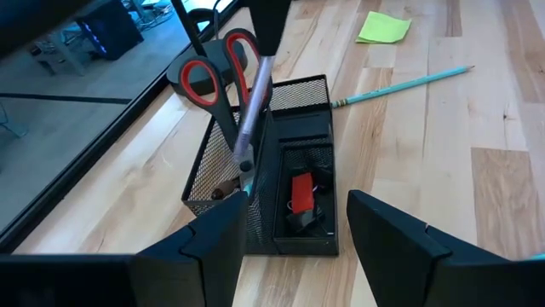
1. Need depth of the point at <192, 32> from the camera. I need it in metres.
0.473 metres.
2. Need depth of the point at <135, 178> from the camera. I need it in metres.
0.374 metres.
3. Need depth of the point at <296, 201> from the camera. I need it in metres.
0.264 metres.
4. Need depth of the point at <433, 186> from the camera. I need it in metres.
0.264 metres.
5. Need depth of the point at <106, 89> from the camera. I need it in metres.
2.485 metres.
